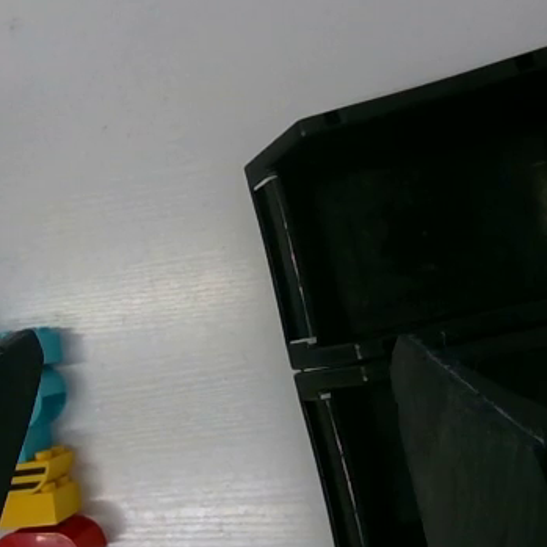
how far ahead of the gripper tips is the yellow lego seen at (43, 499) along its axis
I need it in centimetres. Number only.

5.0

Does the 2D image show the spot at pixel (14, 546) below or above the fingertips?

below

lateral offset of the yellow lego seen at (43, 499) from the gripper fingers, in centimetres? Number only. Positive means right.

-11.1

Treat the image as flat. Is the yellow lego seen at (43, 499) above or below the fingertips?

below

